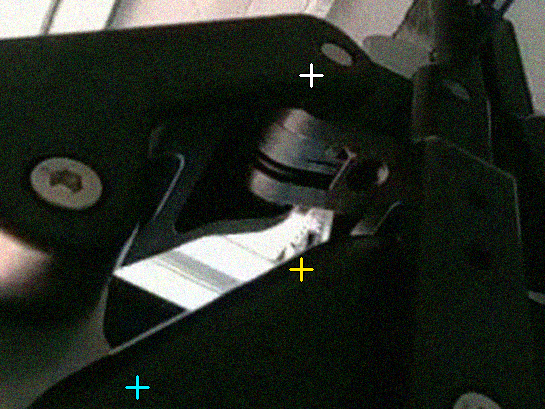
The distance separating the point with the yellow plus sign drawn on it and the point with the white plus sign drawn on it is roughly 0.03 meters.
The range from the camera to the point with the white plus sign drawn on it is 0.11 meters.
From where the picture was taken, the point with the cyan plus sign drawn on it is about 0.07 meters away.
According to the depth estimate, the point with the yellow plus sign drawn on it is 0.09 meters from the camera.
